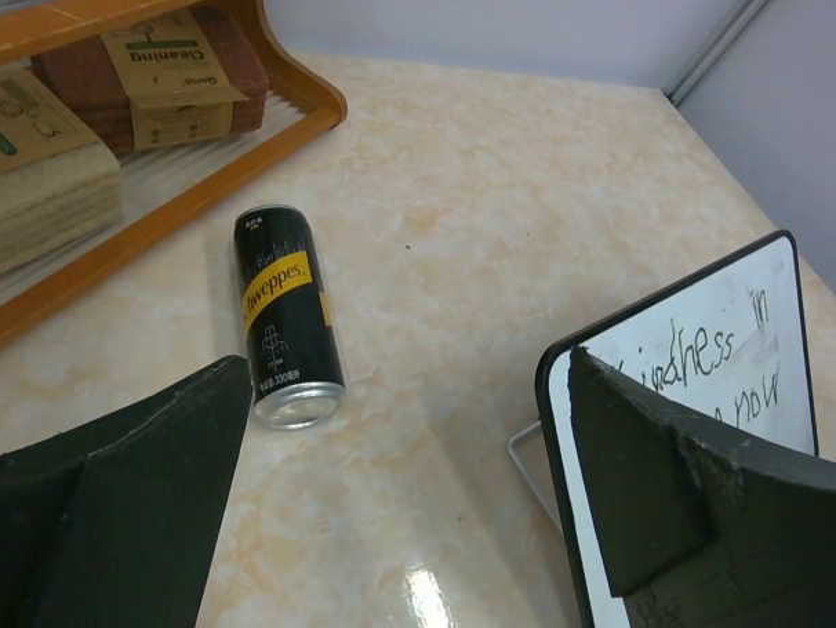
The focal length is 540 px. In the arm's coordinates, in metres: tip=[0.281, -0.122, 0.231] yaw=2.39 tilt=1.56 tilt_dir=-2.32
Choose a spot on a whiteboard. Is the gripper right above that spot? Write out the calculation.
Whiteboard: pixel (715, 341)
Going straight down, the gripper lands at: (288, 555)
Gap right in the picture ≈ 0.242 m
Gap up in the picture ≈ 0.122 m
Picture right, in the arm's axes = (cos(yaw), sin(yaw)) = (cos(2.39), sin(2.39)) = (-0.731, 0.683)
Picture up, in the arm's axes = (-sin(yaw), cos(yaw)) = (-0.683, -0.731)
Move = gap right × picture right + gap up × picture up = 0.242 × (-0.731, 0.683) + 0.122 × (-0.683, -0.731) = (-0.260, 0.076) m
New position = tip + move = (0.281, -0.122) + (-0.260, 0.076) = (0.021, -0.046) m
Distance to move = √((-0.260)² + 0.076²) = 0.271 m
Lined up (within 0.02 m)? 0.271 ≥ 0.02, so no
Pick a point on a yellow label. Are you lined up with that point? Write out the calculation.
Yellow label: pixel (289, 272)
Going straight down, the gripper lands at: (288, 555)
Gap right in the picture ≈ -0.032 m
Gap up in the picture ≈ 0.154 m
Picture right, in the arm's axes = (cos(yaw), sin(yaw)) = (cos(2.39), sin(2.39)) = (-0.731, 0.683)
Picture up, in the arm's axes = (-sin(yaw), cos(yaw)) = (-0.683, -0.731)
Move = gap right × picture right + gap up × picture up = -0.032 × (-0.731, 0.683) + 0.154 × (-0.683, -0.731) = (-0.082, -0.134) m
New position = tip + move = (0.281, -0.122) + (-0.082, -0.134) = (0.199, -0.256) m
Distance to move = √((-0.082)² + (-0.134)²) = 0.157 m
Lined up (within 0.02 m)? 0.157 ≥ 0.02, so no
